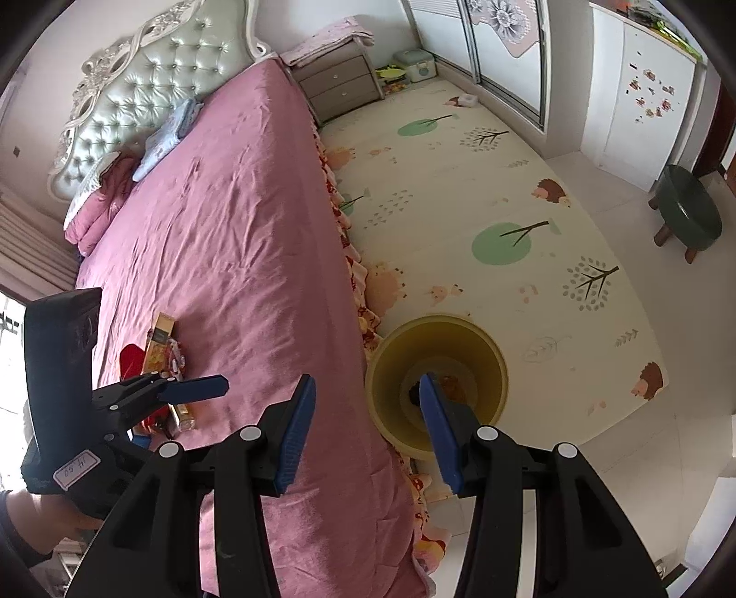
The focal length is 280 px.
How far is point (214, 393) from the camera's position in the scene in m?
0.198

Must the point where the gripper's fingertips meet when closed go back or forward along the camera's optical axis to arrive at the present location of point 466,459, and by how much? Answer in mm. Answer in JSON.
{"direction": "back", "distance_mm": 57}

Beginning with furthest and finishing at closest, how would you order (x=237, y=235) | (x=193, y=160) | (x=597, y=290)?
1. (x=193, y=160)
2. (x=597, y=290)
3. (x=237, y=235)

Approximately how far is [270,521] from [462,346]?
1.821 ft

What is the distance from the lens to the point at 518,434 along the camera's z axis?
641 millimetres

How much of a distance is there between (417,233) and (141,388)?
926 millimetres

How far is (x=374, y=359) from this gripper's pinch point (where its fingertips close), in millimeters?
444

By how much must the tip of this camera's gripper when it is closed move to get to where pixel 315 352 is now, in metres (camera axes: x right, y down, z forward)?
(-0.071, 0.023, 0.252)

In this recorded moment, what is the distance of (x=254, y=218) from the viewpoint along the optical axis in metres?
0.483

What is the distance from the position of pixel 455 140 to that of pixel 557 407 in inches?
44.24

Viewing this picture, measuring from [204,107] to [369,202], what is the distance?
120.4cm

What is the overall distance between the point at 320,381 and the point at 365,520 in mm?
205

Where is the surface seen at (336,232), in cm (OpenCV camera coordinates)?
(-7.5, -19.5, 69.9)

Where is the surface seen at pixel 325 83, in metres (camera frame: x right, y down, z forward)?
(-0.223, -1.238, 1.174)

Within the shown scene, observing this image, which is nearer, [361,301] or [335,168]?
[361,301]

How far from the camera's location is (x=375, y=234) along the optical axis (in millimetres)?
1008

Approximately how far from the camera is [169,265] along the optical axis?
0.550 metres

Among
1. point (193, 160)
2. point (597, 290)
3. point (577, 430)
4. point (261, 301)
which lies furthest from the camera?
point (193, 160)

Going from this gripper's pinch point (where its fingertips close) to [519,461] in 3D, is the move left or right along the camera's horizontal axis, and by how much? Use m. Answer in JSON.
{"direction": "right", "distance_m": 0.043}

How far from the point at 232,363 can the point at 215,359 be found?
1.62 inches

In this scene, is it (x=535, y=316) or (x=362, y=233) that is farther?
(x=362, y=233)

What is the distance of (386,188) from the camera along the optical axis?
3.514 feet

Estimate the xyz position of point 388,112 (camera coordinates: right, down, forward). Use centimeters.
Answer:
(12.0, -108.0, 127.7)

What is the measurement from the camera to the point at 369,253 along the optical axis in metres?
0.988

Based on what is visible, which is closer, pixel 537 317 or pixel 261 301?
pixel 261 301

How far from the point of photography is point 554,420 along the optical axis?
61.5 centimetres

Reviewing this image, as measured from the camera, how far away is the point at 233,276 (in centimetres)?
44.7
